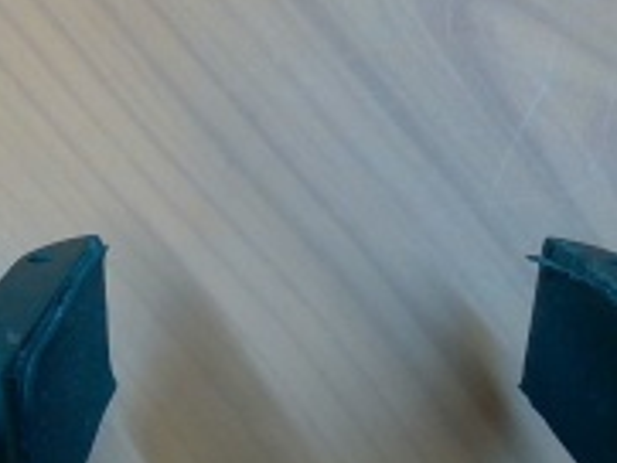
The camera sees the point at (x=557, y=297) at a depth of 93mm.
Of the point at (x=458, y=32) and the point at (x=46, y=321), the one in front from the camera's view is the point at (x=46, y=321).
The 3D distance between the point at (x=482, y=437) and the point at (x=46, y=321) comes to 73mm.
